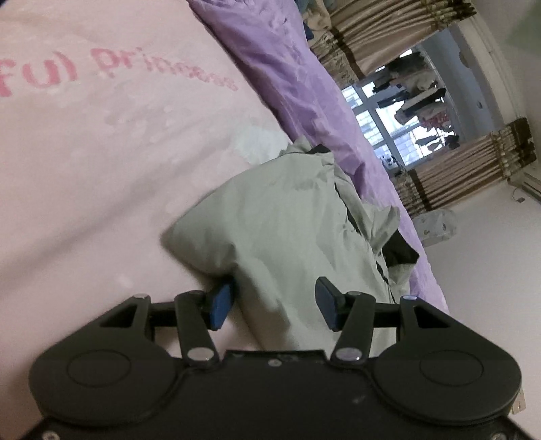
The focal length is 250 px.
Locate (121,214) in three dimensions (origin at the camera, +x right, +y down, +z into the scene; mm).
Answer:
(-85, -3, 119)

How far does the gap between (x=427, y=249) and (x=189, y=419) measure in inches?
108.10

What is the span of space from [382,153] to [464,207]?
1.610 metres

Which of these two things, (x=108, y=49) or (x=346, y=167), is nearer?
(x=108, y=49)

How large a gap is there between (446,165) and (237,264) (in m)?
2.693

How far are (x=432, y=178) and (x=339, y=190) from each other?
2357 millimetres

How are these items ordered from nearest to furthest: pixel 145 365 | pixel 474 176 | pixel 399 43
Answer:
pixel 145 365, pixel 399 43, pixel 474 176

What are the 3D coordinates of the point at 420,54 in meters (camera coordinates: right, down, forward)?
(1.753, -2.021, 2.155)

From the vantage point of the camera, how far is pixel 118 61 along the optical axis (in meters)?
0.146

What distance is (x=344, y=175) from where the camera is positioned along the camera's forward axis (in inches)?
16.80

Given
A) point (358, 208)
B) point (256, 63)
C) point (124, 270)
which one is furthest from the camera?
point (358, 208)

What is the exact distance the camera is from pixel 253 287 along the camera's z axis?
0.495ft

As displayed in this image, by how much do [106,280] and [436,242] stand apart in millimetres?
2750

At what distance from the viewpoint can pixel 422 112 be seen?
2473mm

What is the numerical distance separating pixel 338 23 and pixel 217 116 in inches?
93.29

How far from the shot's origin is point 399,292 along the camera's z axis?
0.471 meters

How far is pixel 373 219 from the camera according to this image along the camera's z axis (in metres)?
0.447

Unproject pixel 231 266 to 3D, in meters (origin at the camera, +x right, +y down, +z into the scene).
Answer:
(-0.027, 0.028, 0.150)

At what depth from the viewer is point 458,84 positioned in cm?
208.9

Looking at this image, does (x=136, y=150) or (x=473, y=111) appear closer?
(x=136, y=150)

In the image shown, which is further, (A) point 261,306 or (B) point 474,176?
(B) point 474,176

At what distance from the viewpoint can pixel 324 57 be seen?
1.854 metres

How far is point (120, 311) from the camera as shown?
0.251ft
